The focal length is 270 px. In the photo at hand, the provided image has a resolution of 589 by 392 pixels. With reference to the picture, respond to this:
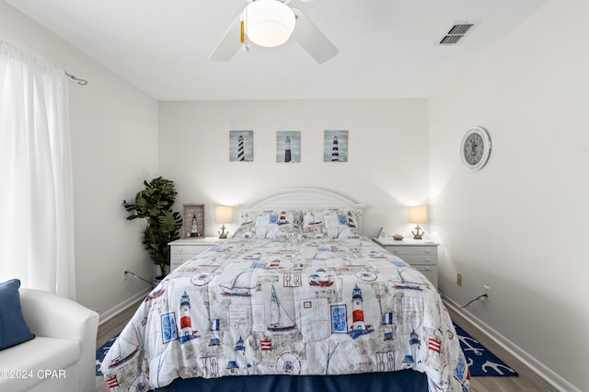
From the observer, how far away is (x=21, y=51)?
1.92 metres

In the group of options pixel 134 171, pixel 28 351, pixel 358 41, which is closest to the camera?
pixel 28 351

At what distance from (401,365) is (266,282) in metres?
0.94

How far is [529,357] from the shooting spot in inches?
80.4

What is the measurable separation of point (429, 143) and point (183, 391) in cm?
386

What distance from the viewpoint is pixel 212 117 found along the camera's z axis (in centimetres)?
390

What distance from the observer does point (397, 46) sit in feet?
8.09

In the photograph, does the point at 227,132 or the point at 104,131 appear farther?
the point at 227,132

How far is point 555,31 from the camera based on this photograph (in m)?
1.89

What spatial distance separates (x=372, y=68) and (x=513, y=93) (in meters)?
1.30

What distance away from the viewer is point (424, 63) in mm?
2795

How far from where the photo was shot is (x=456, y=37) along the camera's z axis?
7.66 feet

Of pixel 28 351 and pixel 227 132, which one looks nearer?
pixel 28 351

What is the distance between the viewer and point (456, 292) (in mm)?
3109

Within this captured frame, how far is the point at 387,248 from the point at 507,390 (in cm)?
169

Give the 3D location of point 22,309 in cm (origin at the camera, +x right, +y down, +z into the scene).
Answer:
(-173, 72, 170)

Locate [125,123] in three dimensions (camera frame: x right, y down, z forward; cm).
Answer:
(-202, -86, 319)

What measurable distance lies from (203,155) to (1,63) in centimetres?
221

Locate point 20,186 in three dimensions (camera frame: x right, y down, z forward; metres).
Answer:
(-1.94, -0.07, 1.89)

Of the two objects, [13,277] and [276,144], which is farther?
[276,144]

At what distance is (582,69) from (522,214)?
3.52ft

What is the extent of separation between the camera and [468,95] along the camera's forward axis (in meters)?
2.86

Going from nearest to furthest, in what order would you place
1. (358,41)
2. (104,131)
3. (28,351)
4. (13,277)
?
1. (28,351)
2. (13,277)
3. (358,41)
4. (104,131)
